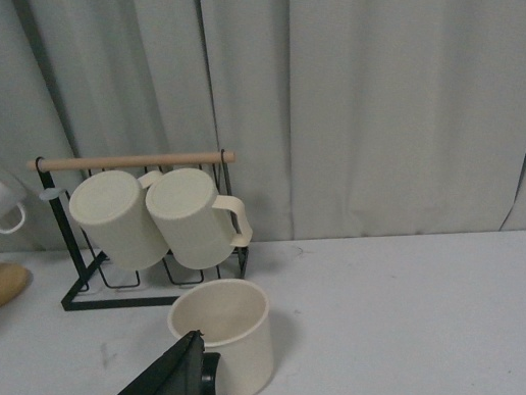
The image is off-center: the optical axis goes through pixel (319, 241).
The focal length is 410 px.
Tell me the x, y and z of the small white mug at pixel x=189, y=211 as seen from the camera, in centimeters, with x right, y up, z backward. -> (-13.4, 3.1, -41.5)
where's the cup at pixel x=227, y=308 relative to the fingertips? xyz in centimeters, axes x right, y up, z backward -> (-10.5, -4.8, -32.9)
